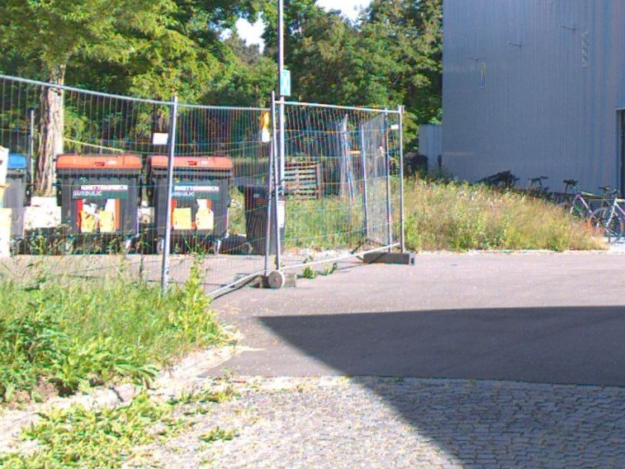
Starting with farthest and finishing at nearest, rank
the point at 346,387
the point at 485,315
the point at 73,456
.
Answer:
1. the point at 485,315
2. the point at 346,387
3. the point at 73,456

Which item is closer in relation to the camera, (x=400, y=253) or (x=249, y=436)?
(x=249, y=436)

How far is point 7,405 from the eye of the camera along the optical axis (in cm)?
803

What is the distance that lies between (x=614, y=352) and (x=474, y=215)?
1227 centimetres

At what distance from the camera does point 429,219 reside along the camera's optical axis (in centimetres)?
2233

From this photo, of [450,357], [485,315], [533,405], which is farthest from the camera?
[485,315]

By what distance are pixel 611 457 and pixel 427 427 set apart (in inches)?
45.9

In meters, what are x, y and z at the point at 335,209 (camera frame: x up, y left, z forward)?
(0.46, -0.44, 25.07)

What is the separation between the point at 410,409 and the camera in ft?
26.0

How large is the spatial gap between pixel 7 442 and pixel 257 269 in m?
9.71

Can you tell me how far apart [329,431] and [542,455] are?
116 cm

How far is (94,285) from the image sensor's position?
10.2 meters

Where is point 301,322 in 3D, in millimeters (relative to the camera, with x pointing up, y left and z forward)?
(-767, 89, 12449)

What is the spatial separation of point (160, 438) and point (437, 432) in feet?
4.94

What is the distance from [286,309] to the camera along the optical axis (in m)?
13.4

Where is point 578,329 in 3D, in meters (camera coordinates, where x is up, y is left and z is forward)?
(-0.78, -2.24, 11.17)

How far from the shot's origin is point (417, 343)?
10.7 meters

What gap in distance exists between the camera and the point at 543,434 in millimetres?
7292

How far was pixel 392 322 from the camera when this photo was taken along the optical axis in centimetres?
1209

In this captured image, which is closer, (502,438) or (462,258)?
(502,438)

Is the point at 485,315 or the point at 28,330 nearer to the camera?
the point at 28,330

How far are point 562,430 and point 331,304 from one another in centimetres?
648

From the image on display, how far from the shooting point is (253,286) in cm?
1518
